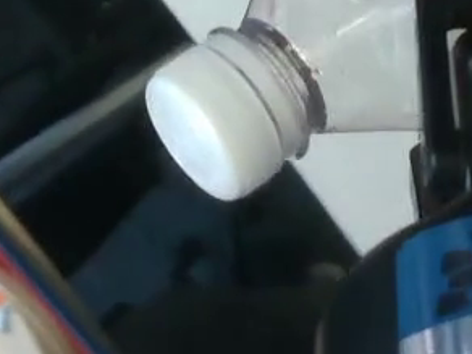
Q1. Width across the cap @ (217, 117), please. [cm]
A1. 4.3 centimeters

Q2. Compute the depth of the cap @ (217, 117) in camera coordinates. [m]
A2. 0.265 meters

